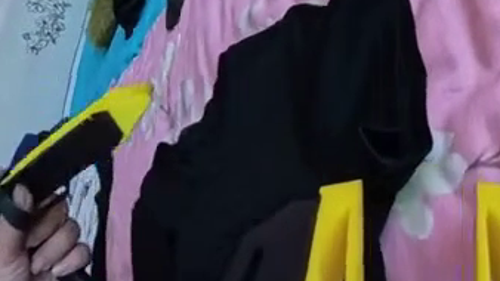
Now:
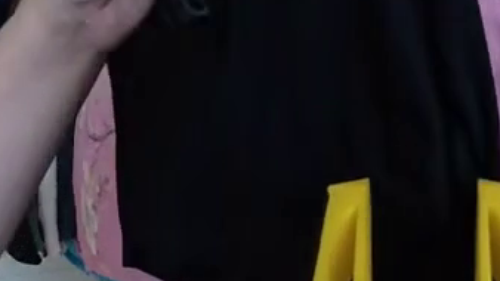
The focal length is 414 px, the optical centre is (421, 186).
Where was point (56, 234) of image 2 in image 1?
out of view
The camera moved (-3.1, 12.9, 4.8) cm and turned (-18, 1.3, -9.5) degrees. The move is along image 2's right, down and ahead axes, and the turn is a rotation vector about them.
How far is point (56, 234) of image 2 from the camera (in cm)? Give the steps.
Same point in image 1: out of view, so can't triangulate
Depth by eye ≈ 73.0 cm
